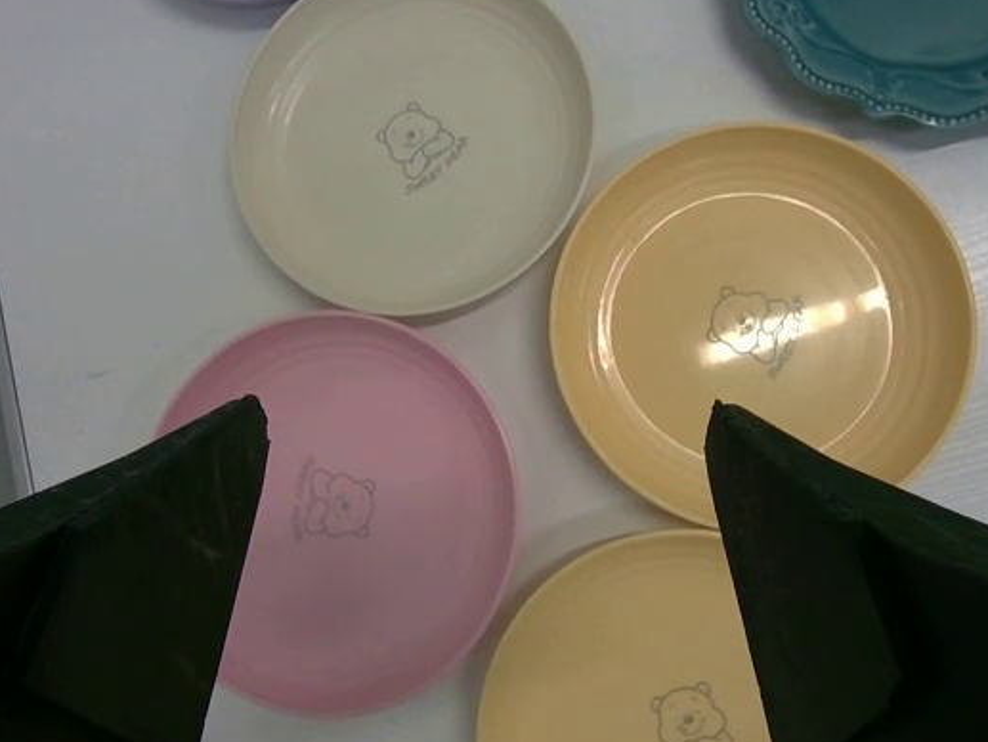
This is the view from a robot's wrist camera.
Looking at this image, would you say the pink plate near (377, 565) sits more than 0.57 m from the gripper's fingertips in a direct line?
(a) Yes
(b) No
b
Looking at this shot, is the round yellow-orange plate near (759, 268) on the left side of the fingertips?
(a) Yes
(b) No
b
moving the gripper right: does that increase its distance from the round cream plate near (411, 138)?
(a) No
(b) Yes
b
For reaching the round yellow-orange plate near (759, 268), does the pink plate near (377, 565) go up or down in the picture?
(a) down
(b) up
b
